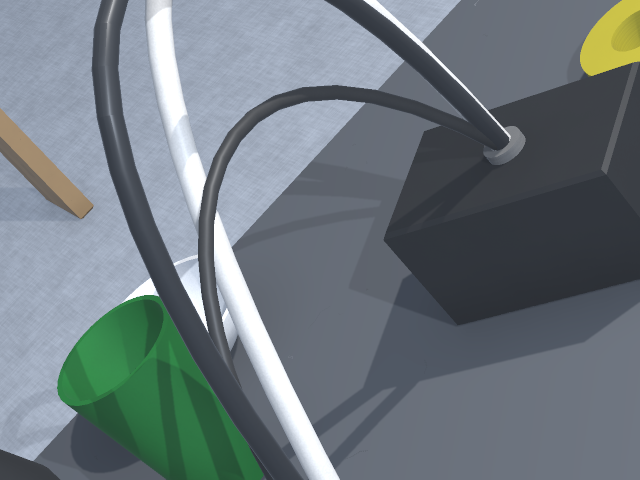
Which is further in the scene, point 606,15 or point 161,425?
point 606,15

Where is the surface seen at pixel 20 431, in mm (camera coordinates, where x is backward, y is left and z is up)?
(-2980, 421, -269)

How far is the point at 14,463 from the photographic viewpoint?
86.5cm

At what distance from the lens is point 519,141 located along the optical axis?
0.96 m

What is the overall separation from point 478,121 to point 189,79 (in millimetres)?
2522

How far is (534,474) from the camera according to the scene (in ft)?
2.99

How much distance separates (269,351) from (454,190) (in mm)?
183

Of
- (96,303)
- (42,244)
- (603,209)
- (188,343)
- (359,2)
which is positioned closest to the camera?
(188,343)

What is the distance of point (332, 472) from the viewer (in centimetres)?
83.0

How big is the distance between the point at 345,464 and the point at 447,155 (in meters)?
0.15

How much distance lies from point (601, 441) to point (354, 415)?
163mm

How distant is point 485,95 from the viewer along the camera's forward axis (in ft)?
3.80

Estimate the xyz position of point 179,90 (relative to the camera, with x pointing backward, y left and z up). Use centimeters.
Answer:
(-83.3, 5.5, 5.9)

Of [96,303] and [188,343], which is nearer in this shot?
[188,343]

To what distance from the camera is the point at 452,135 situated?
3.322ft

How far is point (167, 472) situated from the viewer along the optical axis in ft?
3.36

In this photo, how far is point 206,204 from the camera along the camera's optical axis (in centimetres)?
81.7
